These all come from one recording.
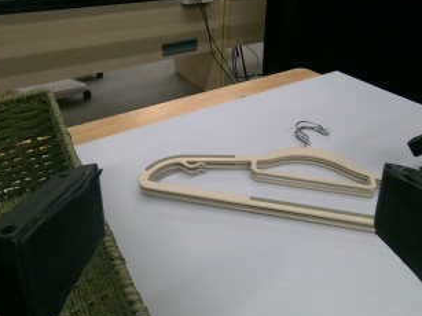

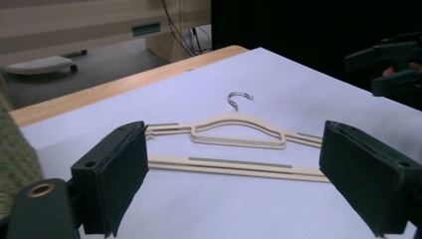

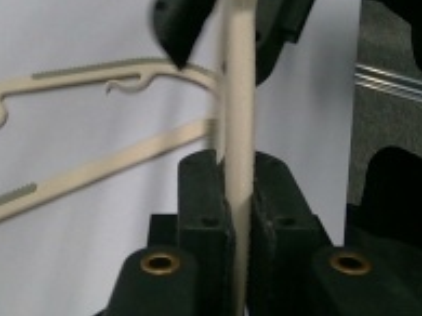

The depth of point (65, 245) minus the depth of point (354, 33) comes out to -135 millimetres.
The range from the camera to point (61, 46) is 305 millimetres.
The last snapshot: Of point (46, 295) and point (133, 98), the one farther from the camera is point (133, 98).
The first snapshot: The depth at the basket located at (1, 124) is 307 millimetres.
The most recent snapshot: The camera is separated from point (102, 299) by 212 millimetres.
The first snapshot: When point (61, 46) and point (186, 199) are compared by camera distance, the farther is point (61, 46).
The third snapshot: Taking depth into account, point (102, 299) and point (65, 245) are 33 millimetres apart.
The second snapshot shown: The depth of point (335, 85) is 519 millimetres.
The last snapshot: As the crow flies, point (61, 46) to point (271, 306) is 269 millimetres.
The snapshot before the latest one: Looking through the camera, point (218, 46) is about 1550 millimetres away.
